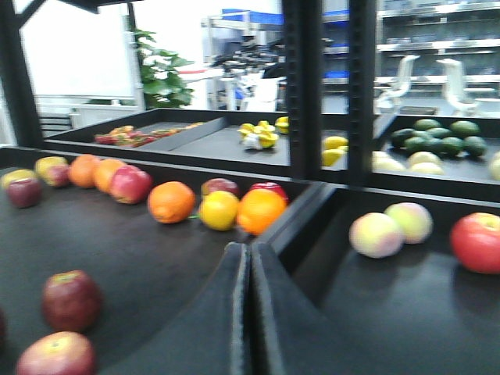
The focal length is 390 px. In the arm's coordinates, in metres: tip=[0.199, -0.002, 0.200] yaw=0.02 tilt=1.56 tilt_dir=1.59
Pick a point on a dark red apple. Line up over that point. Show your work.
Dark red apple: at (61, 353)
Spot straight below the gripper: below the image
Offset right in the image ≈ -0.197 m
Offset up in the image ≈ 0.206 m
Image right, in the arm's axes = (cos(yaw), sin(yaw)) = (cos(0.02), sin(0.02)) = (1.000, 0.020)
Image up, in the arm's axes = (-sin(yaw), cos(yaw)) = (-0.020, 1.000)
Move = offset right · image right + offset up · image up = -0.197 · (1.000, 0.020) + 0.206 · (-0.020, 1.000) = (-0.201, 0.202) m
Target = tip + move = (0.199, -0.002) + (-0.201, 0.202) = (-0.002, 0.200) m
Distance to move = √((-0.201)² + 0.202²) = 0.285 m
Lined up before moving (within 0.02 m)? 0.285 ≥ 0.02, so no
